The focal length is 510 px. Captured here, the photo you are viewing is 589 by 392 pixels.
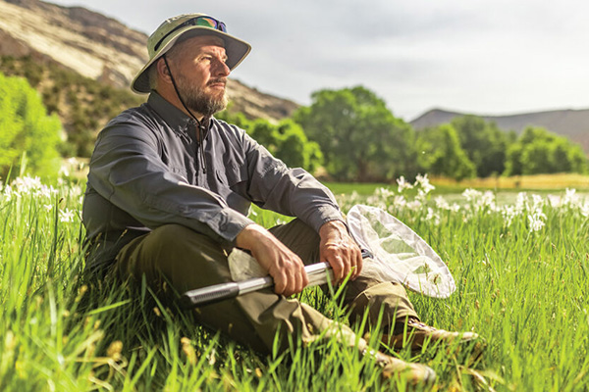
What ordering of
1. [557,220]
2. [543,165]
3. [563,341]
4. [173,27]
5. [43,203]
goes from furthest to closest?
1. [543,165]
2. [557,220]
3. [43,203]
4. [173,27]
5. [563,341]

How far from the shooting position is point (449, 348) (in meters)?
2.11

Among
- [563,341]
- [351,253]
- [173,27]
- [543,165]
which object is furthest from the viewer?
[543,165]

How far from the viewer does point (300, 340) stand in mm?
1953

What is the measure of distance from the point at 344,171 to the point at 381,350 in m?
62.2

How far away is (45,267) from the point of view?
270cm

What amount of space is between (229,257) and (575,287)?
6.66ft

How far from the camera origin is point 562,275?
123 inches

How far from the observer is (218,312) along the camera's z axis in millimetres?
2082

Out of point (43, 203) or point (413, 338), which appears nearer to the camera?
point (413, 338)

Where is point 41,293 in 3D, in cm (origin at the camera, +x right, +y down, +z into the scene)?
(-111, 43, 223)

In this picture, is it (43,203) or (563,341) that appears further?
(43,203)

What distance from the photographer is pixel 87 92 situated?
70.4 metres

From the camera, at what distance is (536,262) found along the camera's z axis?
11.0 feet

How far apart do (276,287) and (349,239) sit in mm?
644

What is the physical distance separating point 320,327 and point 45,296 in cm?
110

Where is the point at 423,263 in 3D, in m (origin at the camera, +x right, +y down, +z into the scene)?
(0.78, 0.40, 3.04)

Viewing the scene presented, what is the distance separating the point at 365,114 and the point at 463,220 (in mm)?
60530

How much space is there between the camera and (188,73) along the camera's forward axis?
305 centimetres

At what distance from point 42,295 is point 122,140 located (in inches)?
31.9

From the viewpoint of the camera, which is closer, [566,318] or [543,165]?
[566,318]

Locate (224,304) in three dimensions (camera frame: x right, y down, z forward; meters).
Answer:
(-0.29, 0.44, 2.06)

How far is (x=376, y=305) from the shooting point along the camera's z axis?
2.45 meters
